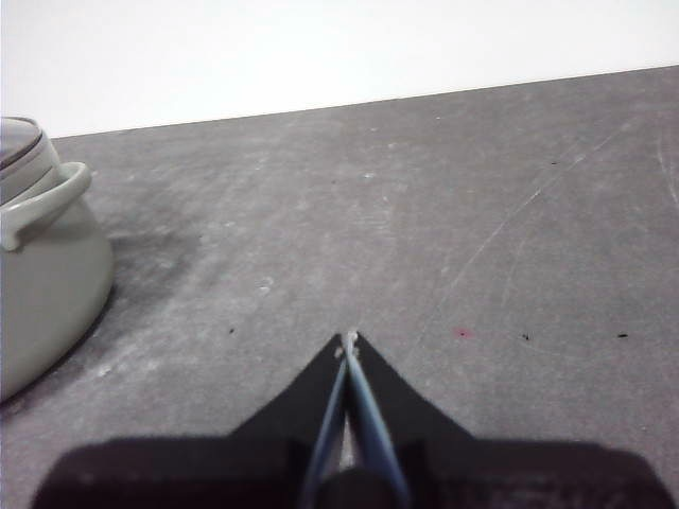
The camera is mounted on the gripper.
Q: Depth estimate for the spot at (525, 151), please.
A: About 502mm.
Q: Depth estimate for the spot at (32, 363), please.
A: About 298mm.
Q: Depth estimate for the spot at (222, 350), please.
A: About 321mm.
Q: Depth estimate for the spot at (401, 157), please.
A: About 544mm.
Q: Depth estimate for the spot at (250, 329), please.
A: About 334mm.
